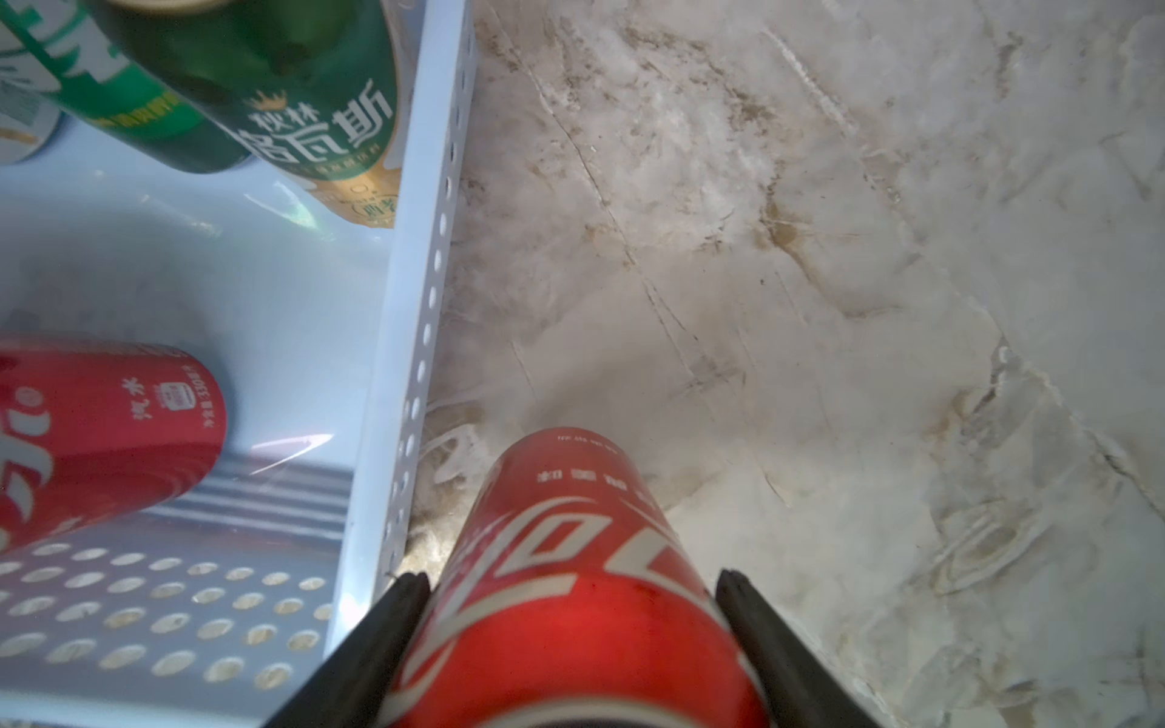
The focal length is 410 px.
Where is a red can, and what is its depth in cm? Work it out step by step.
Location: (111, 413)
Edge pixels: (113, 343), (113, 515)
Size in pixels = 515 - 343 = 172 px
Actual size: about 5.8 cm
Distance from the camera = focal length * actual size / size in pixels = 410 * 5.8 / 172 = 13.8 cm
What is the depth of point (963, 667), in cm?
21.1
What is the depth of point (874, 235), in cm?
21.2
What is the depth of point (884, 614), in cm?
20.9
